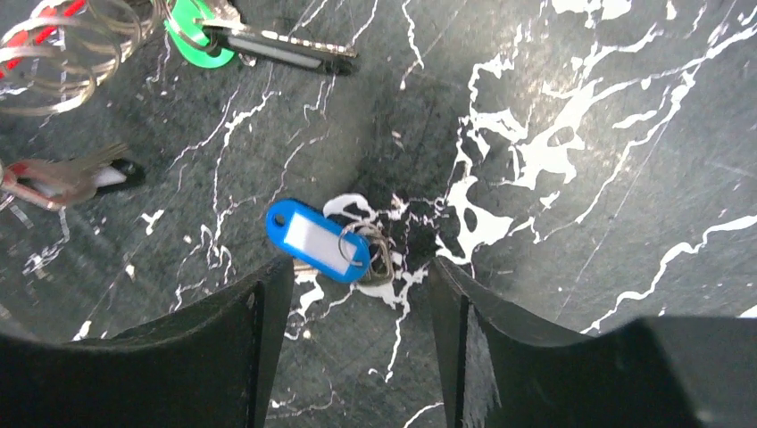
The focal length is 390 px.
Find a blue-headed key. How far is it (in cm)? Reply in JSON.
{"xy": [303, 232], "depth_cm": 16.2}
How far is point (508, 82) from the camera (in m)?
0.13
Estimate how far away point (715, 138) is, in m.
0.12
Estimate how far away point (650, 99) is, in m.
0.12
